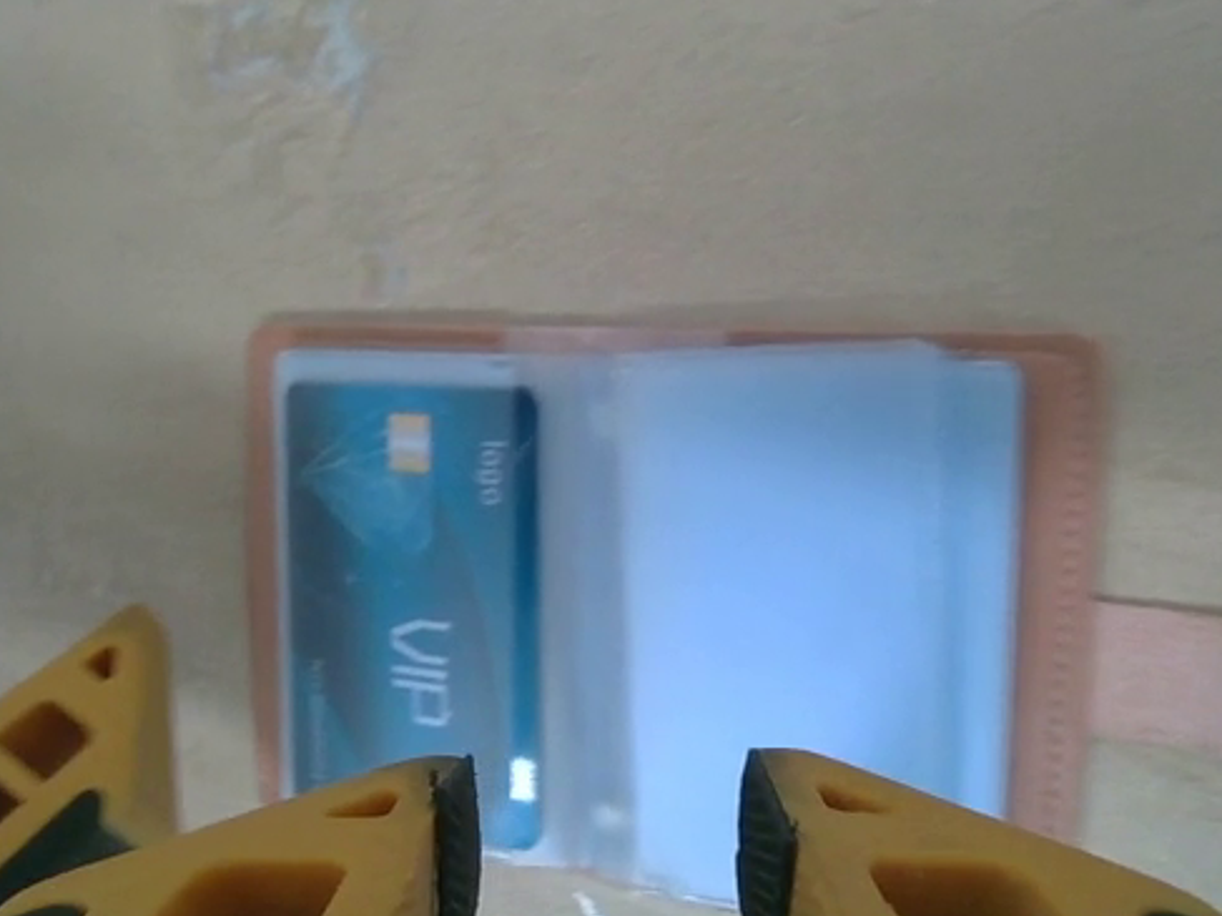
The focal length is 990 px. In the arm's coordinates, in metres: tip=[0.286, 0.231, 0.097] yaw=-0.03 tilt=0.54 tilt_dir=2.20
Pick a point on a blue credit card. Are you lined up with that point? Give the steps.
Blue credit card: pixel (412, 478)
Where the gripper would land: (774, 622)
Gap right in the picture ≈ -0.067 m
Gap up in the picture ≈ 0.023 m
Picture right, in the arm's axes = (cos(yaw), sin(yaw)) = (cos(-0.03), sin(-0.03)) = (1.000, -0.030)
Picture up, in the arm's axes = (-sin(yaw), cos(yaw)) = (0.030, 1.000)
Move = gap right · picture right + gap up · picture up = -0.067 · (1.000, -0.030) + 0.023 · (0.030, 1.000) = (-0.066, 0.025) m
Target = tip + move = (0.286, 0.231) + (-0.066, 0.025) = (0.220, 0.256) m
Length of the move = √((-0.066)² + 0.025²) = 0.071 m
Lined up (within 0.02 m)? 0.071 ≥ 0.02, so no
